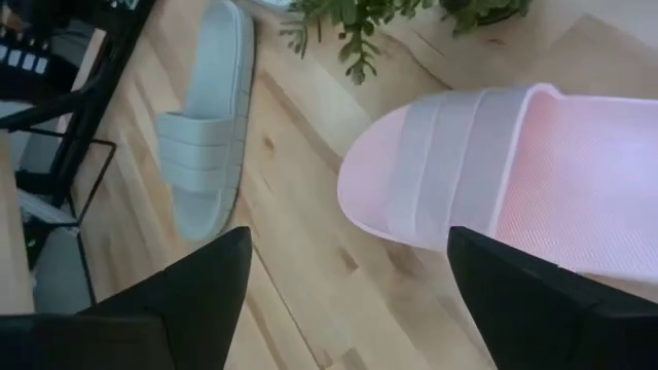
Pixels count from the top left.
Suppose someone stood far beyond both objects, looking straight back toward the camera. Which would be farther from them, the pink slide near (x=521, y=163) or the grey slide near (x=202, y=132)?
the pink slide

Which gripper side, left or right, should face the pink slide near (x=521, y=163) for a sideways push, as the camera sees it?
right

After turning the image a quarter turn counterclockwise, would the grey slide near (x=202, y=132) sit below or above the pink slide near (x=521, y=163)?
below

